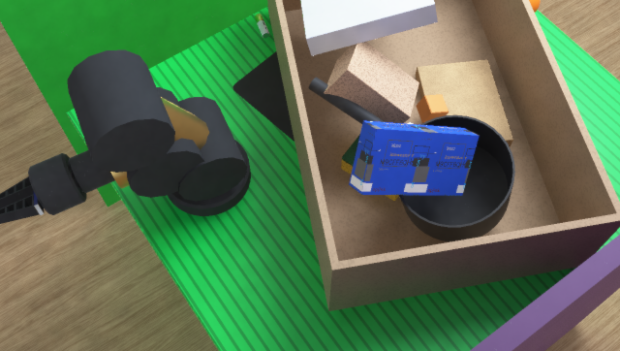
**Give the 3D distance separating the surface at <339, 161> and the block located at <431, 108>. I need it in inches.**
6.9 inches.

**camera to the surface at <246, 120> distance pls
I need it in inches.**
46.9 inches.

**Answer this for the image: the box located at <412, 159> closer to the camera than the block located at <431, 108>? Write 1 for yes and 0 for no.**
1

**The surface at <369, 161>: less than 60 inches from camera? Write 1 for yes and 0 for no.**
1

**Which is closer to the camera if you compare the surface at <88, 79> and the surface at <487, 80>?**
The surface at <88, 79>.

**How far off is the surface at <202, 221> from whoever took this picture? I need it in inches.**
43.3 inches.

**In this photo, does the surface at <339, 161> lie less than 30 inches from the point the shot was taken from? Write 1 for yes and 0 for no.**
0

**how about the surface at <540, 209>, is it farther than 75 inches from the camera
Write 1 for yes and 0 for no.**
0

